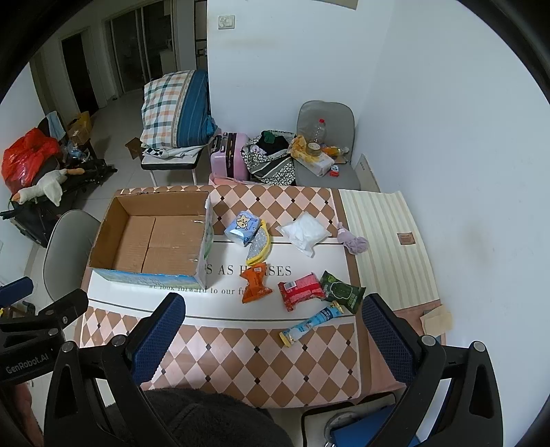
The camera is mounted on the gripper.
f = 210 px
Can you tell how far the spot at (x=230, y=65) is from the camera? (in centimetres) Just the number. 87.9
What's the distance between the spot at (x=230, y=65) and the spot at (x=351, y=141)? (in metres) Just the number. 0.869
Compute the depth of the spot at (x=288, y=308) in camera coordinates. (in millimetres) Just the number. 492
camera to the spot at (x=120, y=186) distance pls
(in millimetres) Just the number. 1543
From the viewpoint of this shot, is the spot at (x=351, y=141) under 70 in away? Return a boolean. true
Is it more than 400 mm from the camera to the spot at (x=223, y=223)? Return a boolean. true
